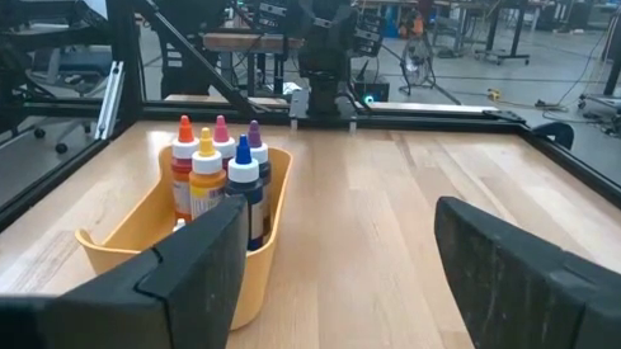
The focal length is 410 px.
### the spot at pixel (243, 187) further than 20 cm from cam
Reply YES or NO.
YES

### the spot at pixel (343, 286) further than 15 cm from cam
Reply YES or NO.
YES

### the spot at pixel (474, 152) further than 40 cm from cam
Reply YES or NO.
YES

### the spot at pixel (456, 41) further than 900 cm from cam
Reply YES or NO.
NO

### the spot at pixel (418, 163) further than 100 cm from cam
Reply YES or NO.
NO

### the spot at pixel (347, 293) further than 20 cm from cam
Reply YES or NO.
YES

